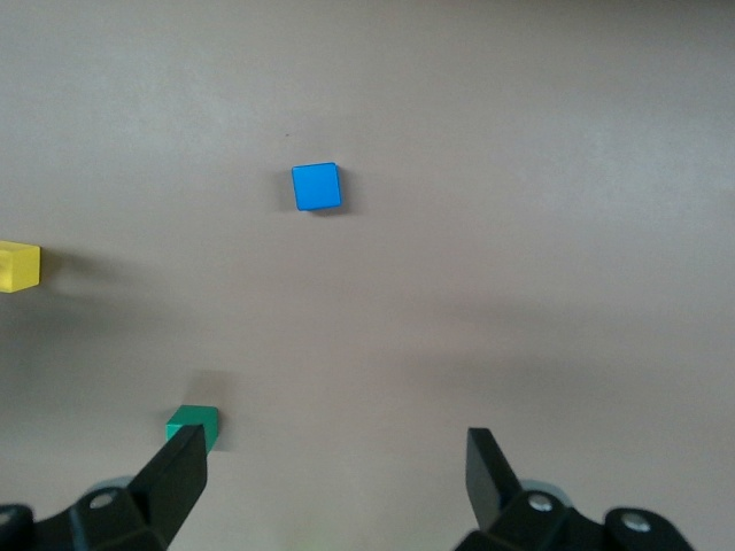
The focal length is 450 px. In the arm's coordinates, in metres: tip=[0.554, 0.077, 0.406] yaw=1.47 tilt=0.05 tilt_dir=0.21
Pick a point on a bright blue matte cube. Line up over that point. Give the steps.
Bright blue matte cube: at (315, 180)
Where the gripper would land: (353, 270)
Error right in the image: about -0.040 m
Error up in the image: about 0.111 m
Image right, in the arm's axes = (cos(yaw), sin(yaw)) = (cos(1.47), sin(1.47)) = (0.101, 0.995)
Image up, in the arm's axes = (-sin(yaw), cos(yaw)) = (-0.995, 0.101)
Move = error right * image right + error up * image up = -0.040 * (0.101, 0.995) + 0.111 * (-0.995, 0.101) = (-0.114, -0.029) m
New position = tip + move = (0.554, 0.077) + (-0.114, -0.029) = (0.440, 0.048) m
Length of the move = sqrt((-0.114)^2 + (-0.029)^2) = 0.118 m
Lined up to begin with (within 0.02 m)? 0.118 >= 0.02, so no
